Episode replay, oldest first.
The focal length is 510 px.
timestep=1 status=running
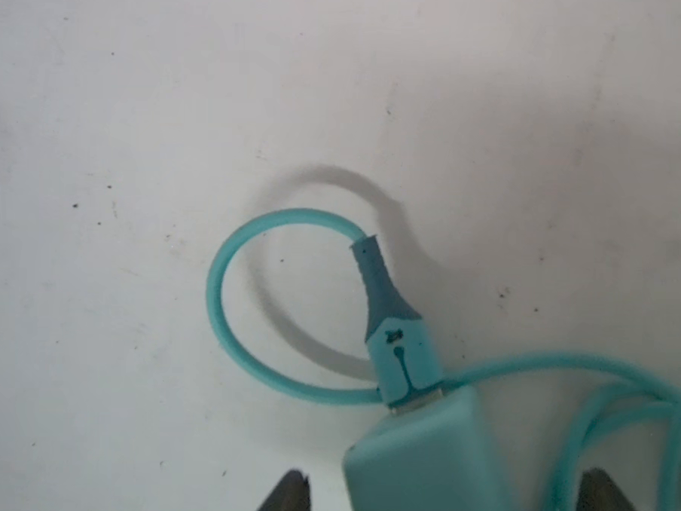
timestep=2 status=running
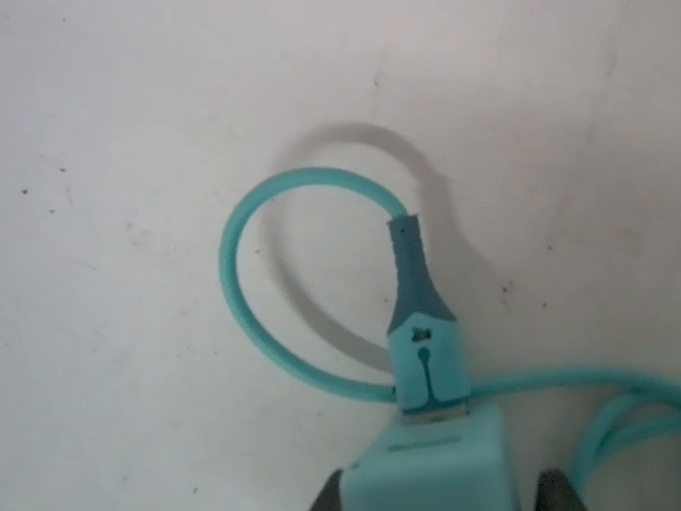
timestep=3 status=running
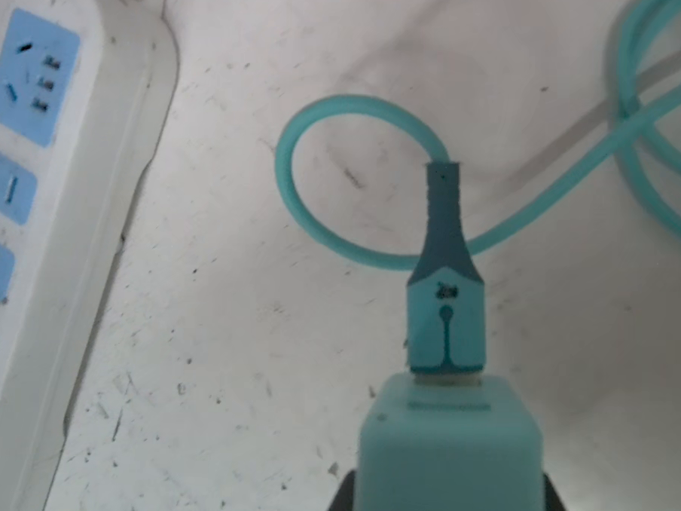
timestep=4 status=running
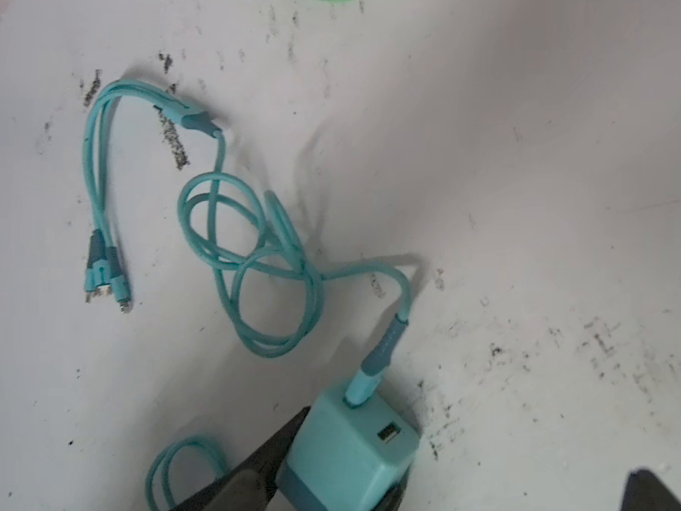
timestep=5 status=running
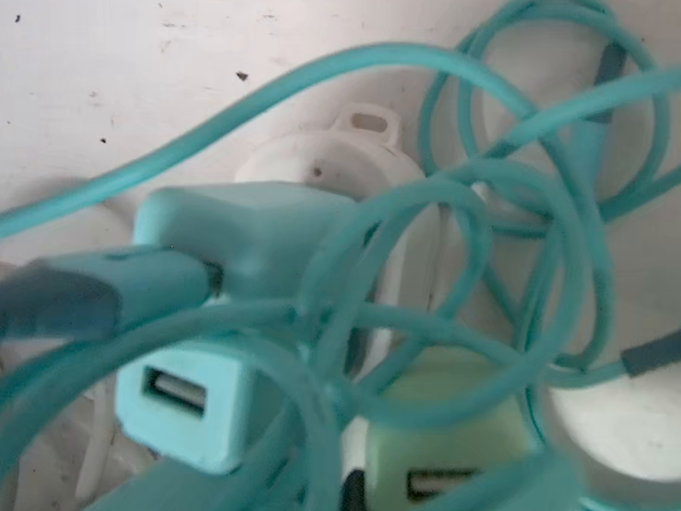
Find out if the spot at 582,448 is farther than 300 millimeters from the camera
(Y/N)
N
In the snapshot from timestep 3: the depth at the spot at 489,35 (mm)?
129
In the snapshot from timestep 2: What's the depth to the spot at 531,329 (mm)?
110
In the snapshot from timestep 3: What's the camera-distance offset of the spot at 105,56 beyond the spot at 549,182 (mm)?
41
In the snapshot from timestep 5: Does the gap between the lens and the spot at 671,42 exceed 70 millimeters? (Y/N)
Y
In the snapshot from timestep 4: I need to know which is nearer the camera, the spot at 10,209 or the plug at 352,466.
plug at 352,466
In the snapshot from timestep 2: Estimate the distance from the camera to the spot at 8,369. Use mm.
145
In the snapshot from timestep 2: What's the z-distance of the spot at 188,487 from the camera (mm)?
130
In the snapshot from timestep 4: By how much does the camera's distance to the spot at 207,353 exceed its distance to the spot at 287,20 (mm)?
47
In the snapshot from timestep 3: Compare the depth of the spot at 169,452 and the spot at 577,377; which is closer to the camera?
spot at 577,377
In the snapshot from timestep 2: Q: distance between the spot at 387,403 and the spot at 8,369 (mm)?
93
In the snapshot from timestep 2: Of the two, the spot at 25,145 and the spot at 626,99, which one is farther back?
spot at 25,145
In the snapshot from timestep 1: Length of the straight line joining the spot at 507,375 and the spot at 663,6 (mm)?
104
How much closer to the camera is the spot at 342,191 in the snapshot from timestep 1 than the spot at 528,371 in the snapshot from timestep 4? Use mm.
36
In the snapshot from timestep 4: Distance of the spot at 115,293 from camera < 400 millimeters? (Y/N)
Y
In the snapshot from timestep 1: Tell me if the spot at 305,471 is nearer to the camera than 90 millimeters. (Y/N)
N
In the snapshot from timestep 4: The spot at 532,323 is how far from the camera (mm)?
175
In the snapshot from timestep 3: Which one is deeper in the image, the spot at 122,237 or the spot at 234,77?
spot at 122,237
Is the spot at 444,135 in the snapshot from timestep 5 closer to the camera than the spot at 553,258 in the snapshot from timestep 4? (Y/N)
Y
